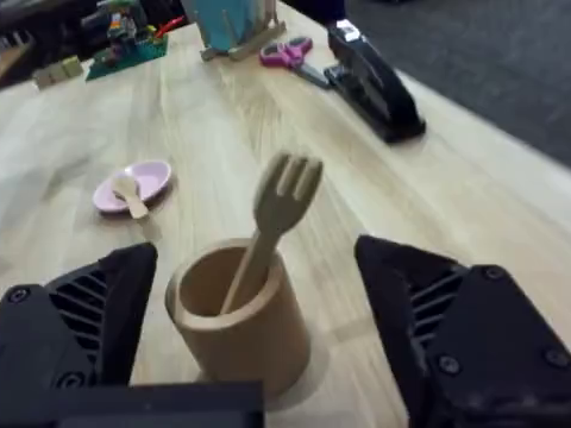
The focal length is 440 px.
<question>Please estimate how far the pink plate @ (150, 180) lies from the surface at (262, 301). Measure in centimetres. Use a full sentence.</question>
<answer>The direct distance between the pink plate @ (150, 180) and the surface at (262, 301) works out to 27.0 centimetres.</answer>
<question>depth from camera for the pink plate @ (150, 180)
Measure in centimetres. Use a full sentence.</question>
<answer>From the viewpoint of this photo, the pink plate @ (150, 180) is 41.3 centimetres away.</answer>
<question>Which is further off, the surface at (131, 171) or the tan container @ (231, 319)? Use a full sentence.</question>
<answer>Comparing how far the surface at (131, 171) and the tan container @ (231, 319) are from the camera, the farther is the surface at (131, 171).</answer>
